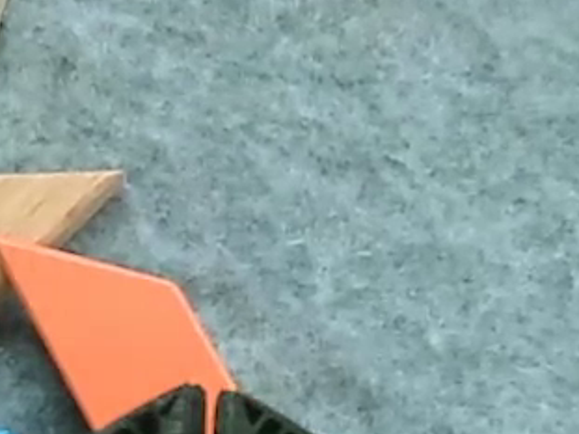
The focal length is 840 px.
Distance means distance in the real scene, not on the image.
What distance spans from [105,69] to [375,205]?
0.217ft

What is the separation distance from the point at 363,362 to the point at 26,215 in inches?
2.79

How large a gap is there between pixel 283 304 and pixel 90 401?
44mm

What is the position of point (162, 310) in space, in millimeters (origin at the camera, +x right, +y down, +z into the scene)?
(-23, 17, 149)

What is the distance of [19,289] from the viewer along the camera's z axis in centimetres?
14.7

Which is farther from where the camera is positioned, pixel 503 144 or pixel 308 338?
pixel 503 144

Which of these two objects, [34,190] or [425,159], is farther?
[425,159]

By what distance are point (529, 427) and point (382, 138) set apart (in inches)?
2.62

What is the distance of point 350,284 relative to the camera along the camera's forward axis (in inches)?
6.66

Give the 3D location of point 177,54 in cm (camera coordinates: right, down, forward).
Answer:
(-2.5, -3.6, 18.8)

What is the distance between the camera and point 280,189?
0.579 ft

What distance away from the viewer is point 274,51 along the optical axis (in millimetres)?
190

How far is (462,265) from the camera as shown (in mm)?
173

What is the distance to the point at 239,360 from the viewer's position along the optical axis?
0.527 ft

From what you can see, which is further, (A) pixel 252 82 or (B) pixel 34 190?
(A) pixel 252 82

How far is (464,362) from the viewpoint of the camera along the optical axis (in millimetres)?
165

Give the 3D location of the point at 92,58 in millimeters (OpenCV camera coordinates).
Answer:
(-44, -35, 186)

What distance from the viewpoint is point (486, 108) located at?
0.19 metres

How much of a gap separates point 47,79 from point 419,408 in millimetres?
105

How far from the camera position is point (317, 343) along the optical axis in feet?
0.54
